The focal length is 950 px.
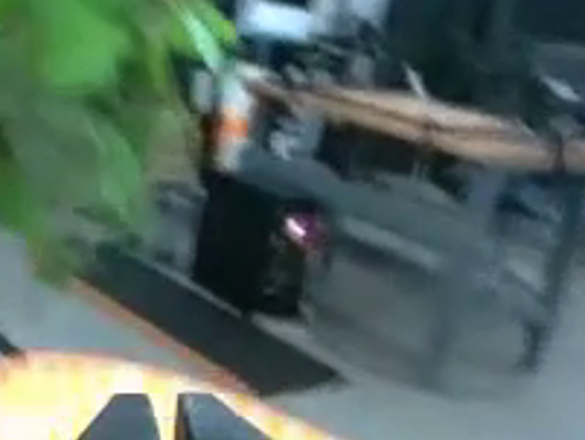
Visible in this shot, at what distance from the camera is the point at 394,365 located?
10.963 feet

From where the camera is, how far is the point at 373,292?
3806 mm

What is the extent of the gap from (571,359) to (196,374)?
152.3 centimetres

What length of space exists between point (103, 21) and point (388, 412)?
9.015ft

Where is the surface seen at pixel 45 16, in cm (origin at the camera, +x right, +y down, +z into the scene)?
(-8.1, -6.7, 30.7)

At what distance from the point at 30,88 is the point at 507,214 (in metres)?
3.341

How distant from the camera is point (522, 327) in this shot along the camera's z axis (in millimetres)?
3691

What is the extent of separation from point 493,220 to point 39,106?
3.185 m

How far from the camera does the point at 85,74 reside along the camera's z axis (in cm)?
31.6

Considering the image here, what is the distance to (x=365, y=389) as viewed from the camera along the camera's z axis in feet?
10.174

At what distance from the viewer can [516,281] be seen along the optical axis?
12.247 feet

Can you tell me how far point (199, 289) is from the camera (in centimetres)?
363.4

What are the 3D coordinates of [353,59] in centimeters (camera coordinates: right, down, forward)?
(22.1, -63.7, 399.6)

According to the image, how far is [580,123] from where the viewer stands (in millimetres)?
3602

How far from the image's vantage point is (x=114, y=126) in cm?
35.7

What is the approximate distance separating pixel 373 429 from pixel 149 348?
76.7 cm

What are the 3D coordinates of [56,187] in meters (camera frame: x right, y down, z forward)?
(-0.083, -0.012, 0.328)
